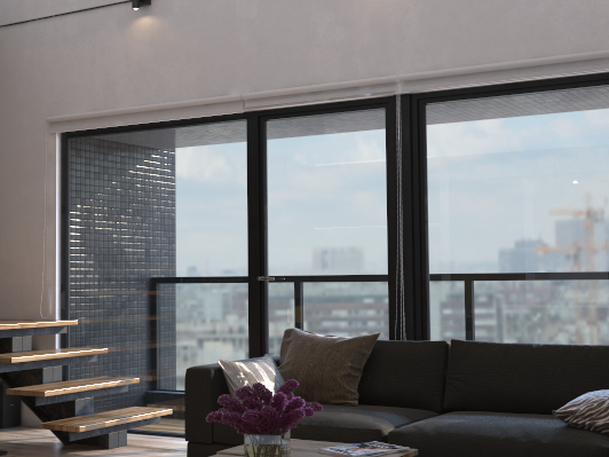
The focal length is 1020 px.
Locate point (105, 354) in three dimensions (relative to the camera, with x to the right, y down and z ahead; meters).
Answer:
(-1.34, 0.85, 6.83)

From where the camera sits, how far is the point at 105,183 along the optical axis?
22.6 feet

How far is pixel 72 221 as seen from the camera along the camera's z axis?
701 cm

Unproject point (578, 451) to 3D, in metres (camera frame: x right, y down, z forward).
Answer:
(1.07, 0.87, 4.02)

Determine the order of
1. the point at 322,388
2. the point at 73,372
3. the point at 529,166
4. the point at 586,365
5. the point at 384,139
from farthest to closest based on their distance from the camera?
1. the point at 73,372
2. the point at 384,139
3. the point at 529,166
4. the point at 322,388
5. the point at 586,365

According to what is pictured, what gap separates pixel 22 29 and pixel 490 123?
3553mm

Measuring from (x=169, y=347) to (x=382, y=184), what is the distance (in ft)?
5.92

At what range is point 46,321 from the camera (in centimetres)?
674

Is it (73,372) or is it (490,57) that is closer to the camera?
(490,57)

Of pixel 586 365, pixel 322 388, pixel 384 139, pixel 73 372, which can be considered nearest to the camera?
pixel 586 365

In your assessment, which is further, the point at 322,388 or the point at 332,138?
the point at 332,138

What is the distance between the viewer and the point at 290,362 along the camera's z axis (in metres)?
5.27

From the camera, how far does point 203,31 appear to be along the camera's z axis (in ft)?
21.2

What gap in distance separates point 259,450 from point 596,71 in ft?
9.61

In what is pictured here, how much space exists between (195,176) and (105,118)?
803 millimetres

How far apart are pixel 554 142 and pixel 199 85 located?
2.29 meters

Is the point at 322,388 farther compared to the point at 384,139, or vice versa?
the point at 384,139

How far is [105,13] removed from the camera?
685 centimetres

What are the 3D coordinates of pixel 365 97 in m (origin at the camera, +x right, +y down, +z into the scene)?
(0.35, -0.76, 5.91)

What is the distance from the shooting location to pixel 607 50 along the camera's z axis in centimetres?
519

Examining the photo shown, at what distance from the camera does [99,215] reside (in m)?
6.90

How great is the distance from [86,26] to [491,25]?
2891mm

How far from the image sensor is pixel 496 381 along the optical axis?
4888mm
